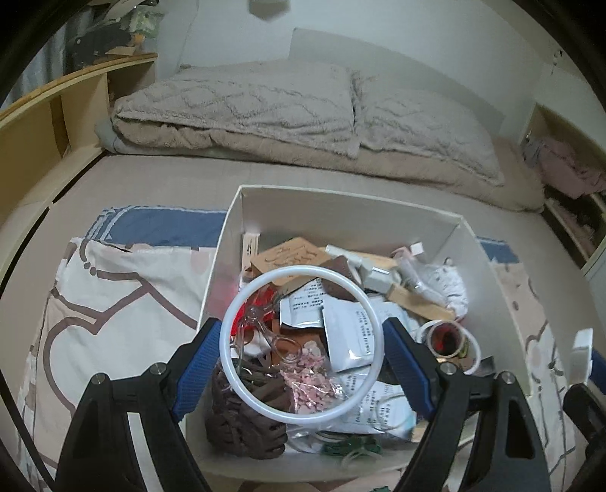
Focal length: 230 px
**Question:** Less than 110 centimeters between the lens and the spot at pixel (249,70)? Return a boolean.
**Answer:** True

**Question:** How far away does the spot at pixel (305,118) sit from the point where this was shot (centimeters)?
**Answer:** Approximately 51.5 centimeters.

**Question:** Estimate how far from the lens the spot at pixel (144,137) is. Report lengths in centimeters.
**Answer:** Roughly 45.2 centimeters.

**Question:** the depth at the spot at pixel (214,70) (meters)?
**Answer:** About 0.536 meters.

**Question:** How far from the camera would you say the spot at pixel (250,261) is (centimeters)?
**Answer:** The spot at pixel (250,261) sits about 25.6 centimeters away.

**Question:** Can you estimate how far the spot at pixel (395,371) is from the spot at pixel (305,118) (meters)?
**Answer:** Approximately 0.591 meters.

